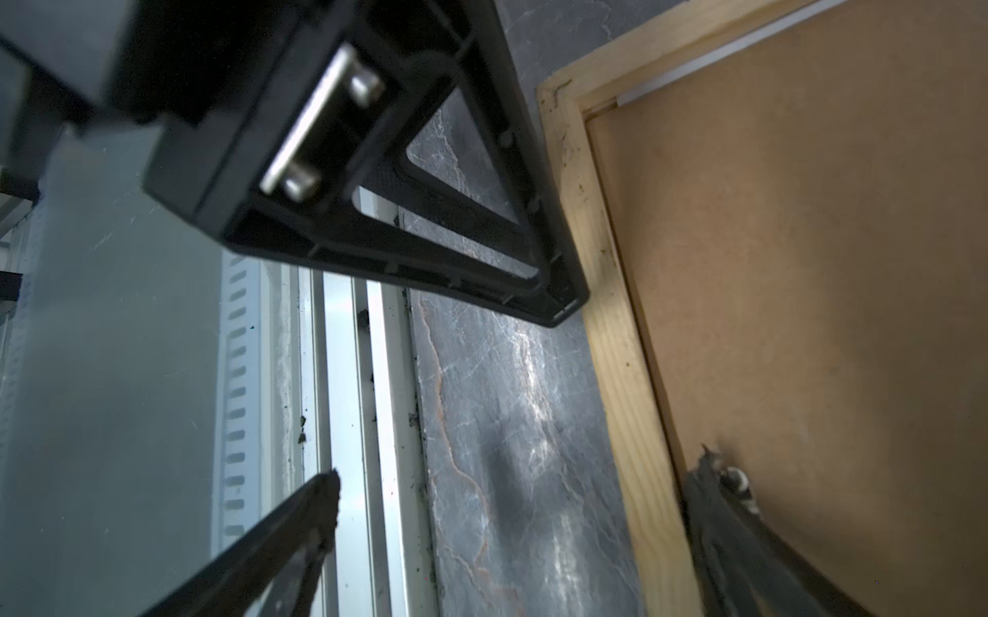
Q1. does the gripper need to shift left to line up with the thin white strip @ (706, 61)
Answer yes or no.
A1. no

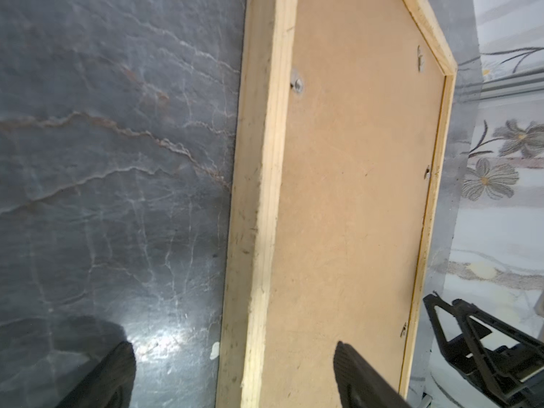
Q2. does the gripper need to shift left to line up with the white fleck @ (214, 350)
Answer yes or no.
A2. yes

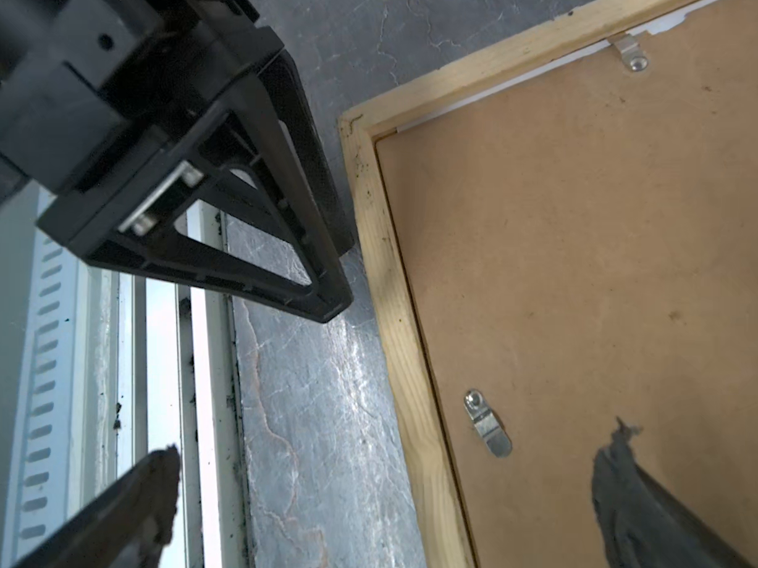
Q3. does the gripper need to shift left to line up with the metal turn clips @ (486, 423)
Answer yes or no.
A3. no

